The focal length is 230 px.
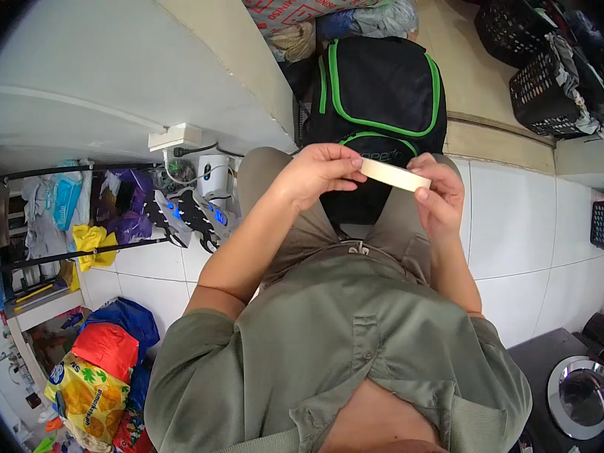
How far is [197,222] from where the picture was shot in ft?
2.05

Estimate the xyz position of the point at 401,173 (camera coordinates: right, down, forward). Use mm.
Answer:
(103, -56, 223)

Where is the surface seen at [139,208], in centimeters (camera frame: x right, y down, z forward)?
(-60.4, -7.3, 71.0)

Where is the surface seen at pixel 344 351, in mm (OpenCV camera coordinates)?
(39, 117, 192)

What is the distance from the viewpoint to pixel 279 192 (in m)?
0.27

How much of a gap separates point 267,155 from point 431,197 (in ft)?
1.09

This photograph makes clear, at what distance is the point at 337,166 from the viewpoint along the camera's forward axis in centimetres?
27.0

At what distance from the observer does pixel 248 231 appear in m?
0.29

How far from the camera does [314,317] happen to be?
0.707 ft

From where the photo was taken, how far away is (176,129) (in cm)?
43.3

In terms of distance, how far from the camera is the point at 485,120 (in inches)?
22.87

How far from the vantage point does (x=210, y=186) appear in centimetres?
76.6

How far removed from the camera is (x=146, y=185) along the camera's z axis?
0.73 meters

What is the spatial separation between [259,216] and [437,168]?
0.21 metres

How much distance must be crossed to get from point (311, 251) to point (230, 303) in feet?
0.67
